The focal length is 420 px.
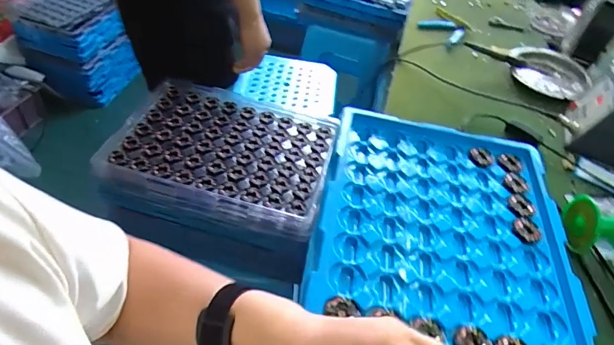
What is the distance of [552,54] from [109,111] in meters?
1.664

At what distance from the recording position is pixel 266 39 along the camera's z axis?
0.842 meters

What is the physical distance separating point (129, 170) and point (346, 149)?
14.42 inches

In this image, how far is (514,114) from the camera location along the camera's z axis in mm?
685

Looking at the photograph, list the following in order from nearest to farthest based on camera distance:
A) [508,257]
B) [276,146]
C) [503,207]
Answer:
[508,257] < [503,207] < [276,146]

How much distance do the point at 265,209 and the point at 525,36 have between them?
718 millimetres

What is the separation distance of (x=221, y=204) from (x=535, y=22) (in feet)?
2.812

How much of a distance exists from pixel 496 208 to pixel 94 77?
5.712ft

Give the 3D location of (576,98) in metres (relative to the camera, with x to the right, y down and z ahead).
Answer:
(0.465, -0.127, 0.729)

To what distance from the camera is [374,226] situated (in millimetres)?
467

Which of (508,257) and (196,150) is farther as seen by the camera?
(196,150)

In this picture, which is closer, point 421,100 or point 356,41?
point 421,100

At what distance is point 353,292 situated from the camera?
41.2cm

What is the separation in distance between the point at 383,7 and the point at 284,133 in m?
0.809

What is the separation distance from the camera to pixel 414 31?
92.8 cm

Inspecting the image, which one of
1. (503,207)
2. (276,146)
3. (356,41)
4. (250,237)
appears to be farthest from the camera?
(356,41)

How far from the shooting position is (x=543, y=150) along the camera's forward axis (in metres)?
0.663

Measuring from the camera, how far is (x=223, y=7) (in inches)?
31.72

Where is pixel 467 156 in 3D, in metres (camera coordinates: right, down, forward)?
(0.215, -0.021, 0.566)

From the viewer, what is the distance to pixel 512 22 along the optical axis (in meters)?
0.966

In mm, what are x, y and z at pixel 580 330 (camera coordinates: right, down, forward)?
(257, 148, 396)

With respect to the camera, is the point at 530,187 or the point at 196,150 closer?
the point at 530,187

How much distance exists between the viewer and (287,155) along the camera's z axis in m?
0.762
